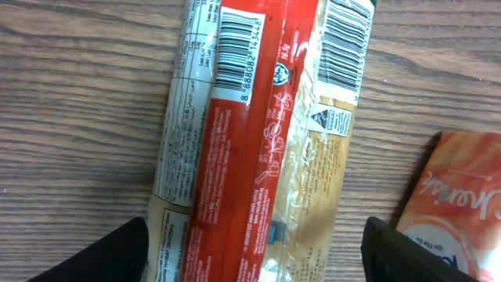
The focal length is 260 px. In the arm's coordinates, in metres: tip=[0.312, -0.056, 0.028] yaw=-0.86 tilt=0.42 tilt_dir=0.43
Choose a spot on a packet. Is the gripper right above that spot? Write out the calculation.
Packet: at (449, 222)
Going straight down, the gripper lands at: (248, 231)
Offset right in the picture: about 0.092 m
Offset up in the picture: about -0.003 m
Picture right, in the arm's axes = (cos(yaw), sin(yaw)) = (cos(-0.86), sin(-0.86)) = (0.652, -0.758)
Picture up, in the arm's axes = (-sin(yaw), cos(yaw)) = (0.758, 0.652)
Move = offset right * picture right + offset up * picture up = 0.092 * (0.652, -0.758) + (-0.003) * (0.758, 0.652) = (0.058, -0.072) m
Target = tip + move = (0.312, -0.056) + (0.058, -0.072) = (0.370, -0.128) m
Distance to move = sqrt(0.058^2 + (-0.072)^2) = 0.092 m
Lined up (within 0.02 m)? 0.092 >= 0.02, so no
